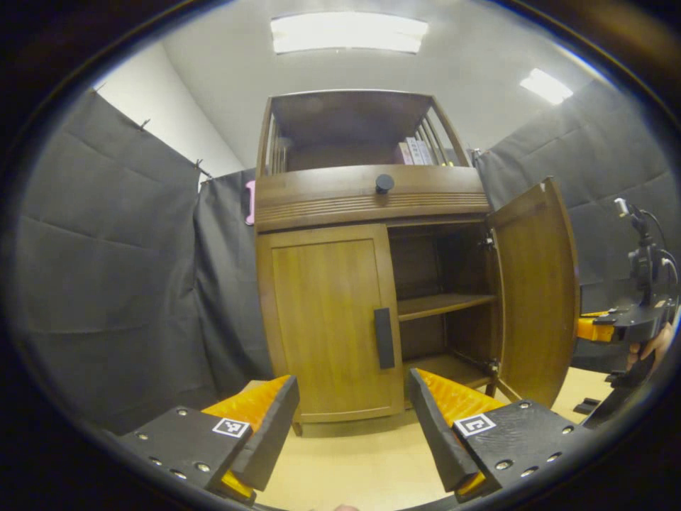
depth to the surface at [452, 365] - 69 cm
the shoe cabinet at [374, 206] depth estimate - 53 cm
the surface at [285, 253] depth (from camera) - 51 cm
